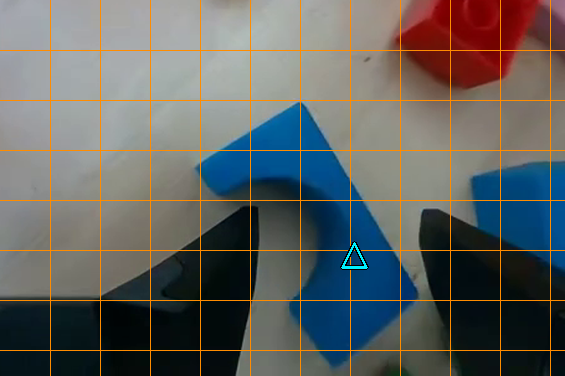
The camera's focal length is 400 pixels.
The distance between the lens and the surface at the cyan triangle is 4 inches.
